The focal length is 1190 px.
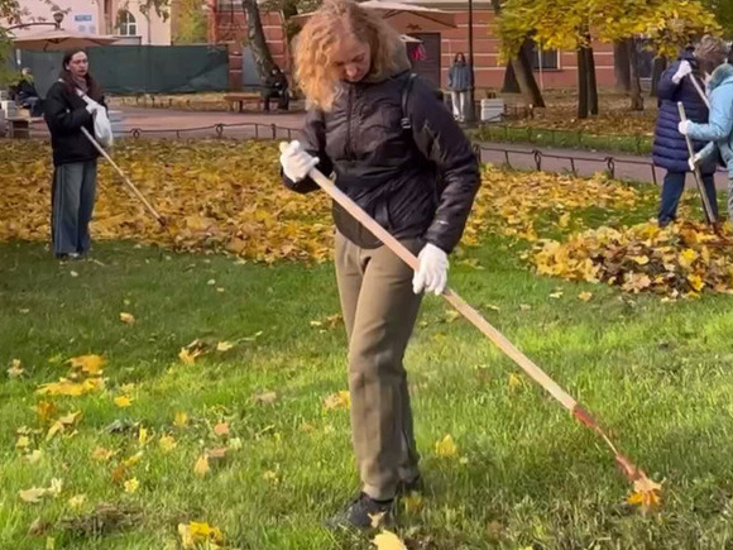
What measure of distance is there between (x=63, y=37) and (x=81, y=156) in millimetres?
16006

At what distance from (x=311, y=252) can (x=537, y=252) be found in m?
1.98

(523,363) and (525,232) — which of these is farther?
(525,232)

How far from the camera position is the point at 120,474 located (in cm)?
459

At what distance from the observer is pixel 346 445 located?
4.81 metres

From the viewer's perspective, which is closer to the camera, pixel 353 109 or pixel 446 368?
pixel 353 109

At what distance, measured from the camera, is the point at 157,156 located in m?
20.3

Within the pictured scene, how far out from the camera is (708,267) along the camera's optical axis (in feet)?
28.1

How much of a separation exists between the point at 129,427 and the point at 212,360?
153cm

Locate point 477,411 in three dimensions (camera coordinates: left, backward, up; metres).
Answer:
(-0.48, -5.22, -0.60)

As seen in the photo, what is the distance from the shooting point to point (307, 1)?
104 feet

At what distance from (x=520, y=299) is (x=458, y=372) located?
7.79 ft

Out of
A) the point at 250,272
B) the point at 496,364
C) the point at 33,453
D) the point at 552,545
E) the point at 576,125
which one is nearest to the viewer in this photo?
the point at 552,545

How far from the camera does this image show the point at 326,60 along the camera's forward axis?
375cm

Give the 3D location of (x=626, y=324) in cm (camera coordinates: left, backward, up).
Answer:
(-161, -737, -30)

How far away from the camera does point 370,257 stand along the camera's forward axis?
3.87m

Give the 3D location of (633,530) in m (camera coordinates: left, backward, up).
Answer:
(-0.85, -3.79, -0.81)

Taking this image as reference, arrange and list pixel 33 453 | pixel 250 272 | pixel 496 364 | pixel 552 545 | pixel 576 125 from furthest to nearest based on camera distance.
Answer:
1. pixel 576 125
2. pixel 250 272
3. pixel 496 364
4. pixel 33 453
5. pixel 552 545

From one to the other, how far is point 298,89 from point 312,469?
4.72ft

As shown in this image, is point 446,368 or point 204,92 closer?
point 446,368

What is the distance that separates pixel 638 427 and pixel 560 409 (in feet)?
1.39

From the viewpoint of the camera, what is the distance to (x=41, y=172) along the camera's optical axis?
57.5 feet

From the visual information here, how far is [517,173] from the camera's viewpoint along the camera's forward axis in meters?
16.9
